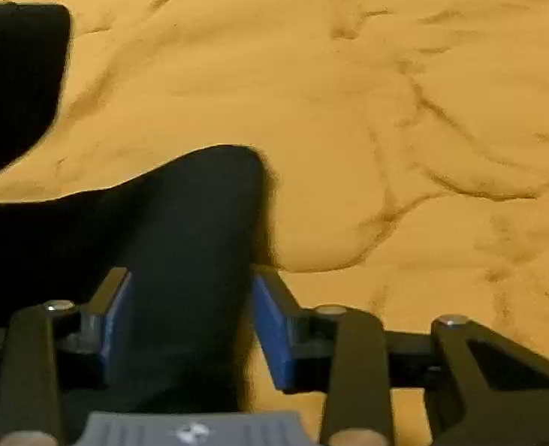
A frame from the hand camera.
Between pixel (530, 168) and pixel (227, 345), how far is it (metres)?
About 0.149 metres, straight-line.
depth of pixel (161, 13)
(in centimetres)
Maybe 42.5 centimetres.
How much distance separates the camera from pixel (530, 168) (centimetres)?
The camera is 22.8 centimetres from pixel (530, 168).
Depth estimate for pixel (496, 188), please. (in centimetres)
That's 22.9 centimetres.
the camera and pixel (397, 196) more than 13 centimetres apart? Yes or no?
yes
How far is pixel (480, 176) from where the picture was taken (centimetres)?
Pixel (480, 176) sits about 23.6 centimetres away.
